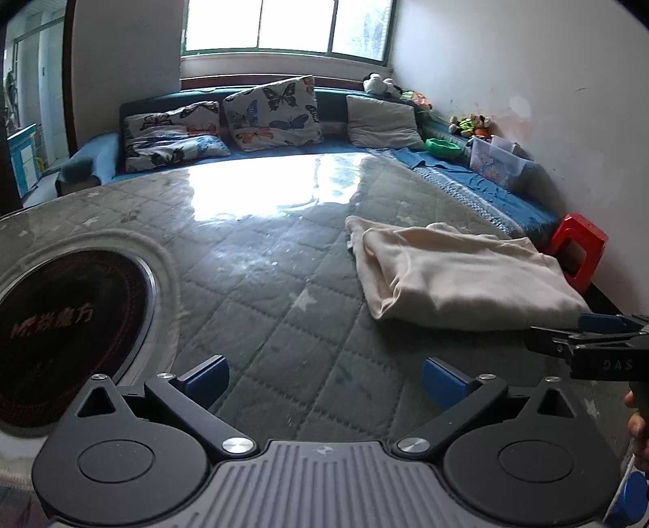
Please determine how far apart the spot at (551, 152) and the spot at (307, 61) are. Report lengths in metres.
Answer:
Estimated: 2.15 meters.
How far back from the lens is the spot at (571, 256)? Report lengths in metres.
Answer:
About 1.42 meters from the camera.
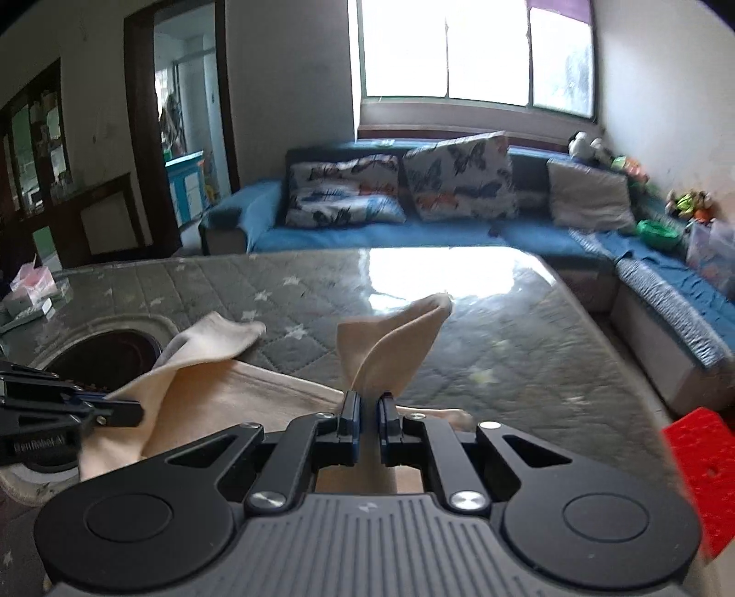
Please determine how far apart the sofa @ (413, 234) and the spot at (319, 150) are. Report lengths in metres.
Answer:
Estimated: 0.82 meters.
How far back from the lens is the sofa @ (413, 234)? Report lengths in metres.
Answer:
About 1.48 meters from the camera.
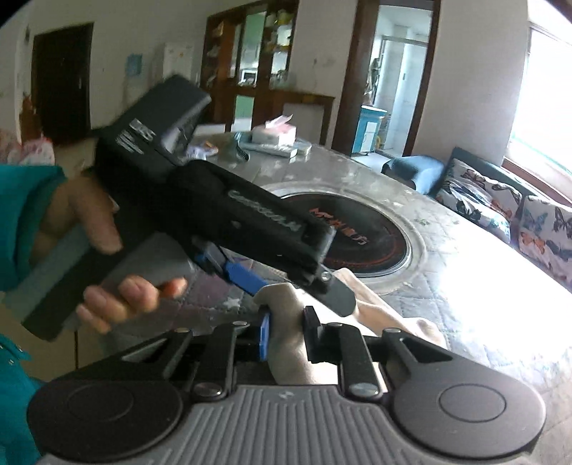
Please determine how far apart the spot at (61, 213) and the spot at (161, 122) are. Report lengths in metres.
Answer:
Estimated: 0.09 meters.
How far back from the lens is the spot at (444, 294)? Report lengths in metres.
Answer:
About 0.29 meters from the camera.
